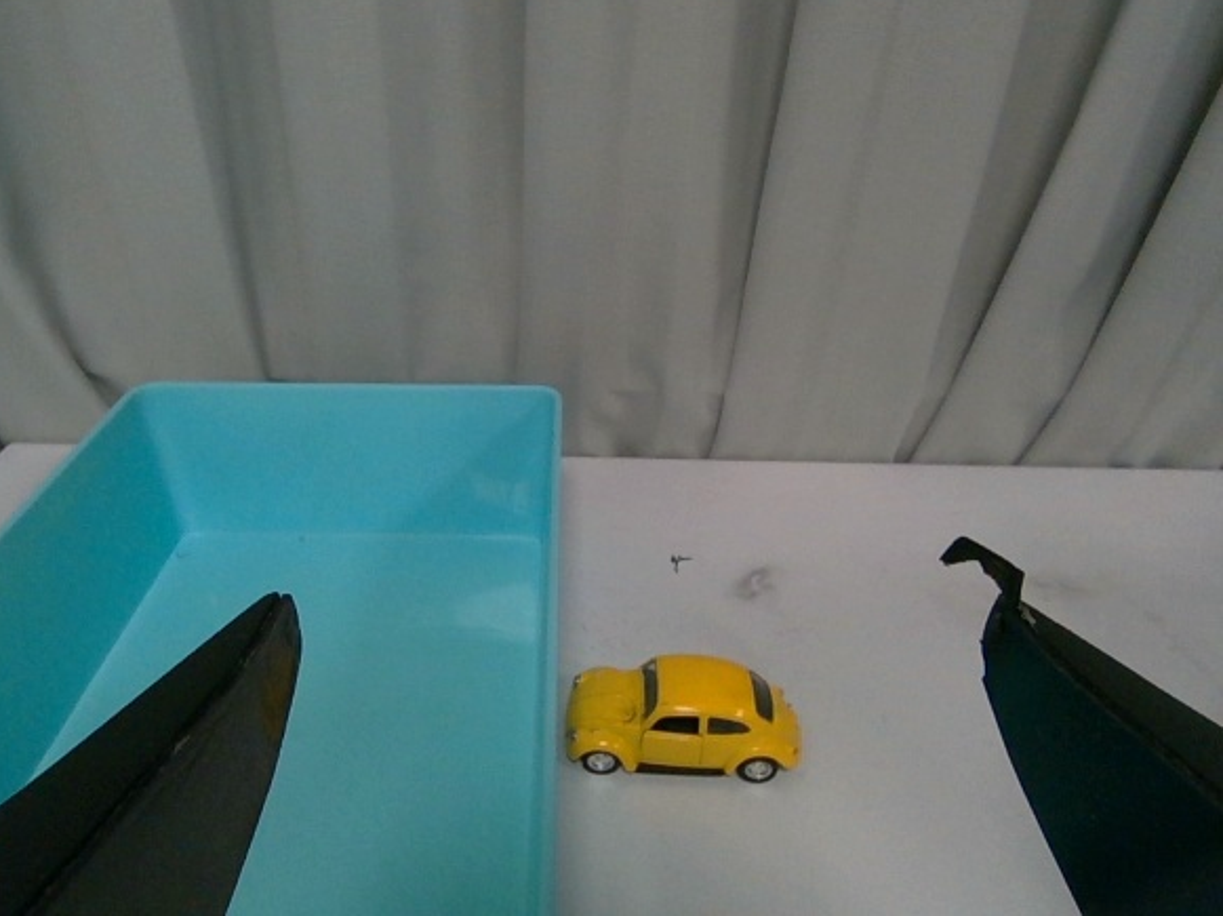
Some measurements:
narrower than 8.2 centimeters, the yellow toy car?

Yes

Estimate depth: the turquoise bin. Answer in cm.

51.0

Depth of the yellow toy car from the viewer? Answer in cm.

36.2

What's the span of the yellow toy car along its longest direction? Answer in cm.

10.3

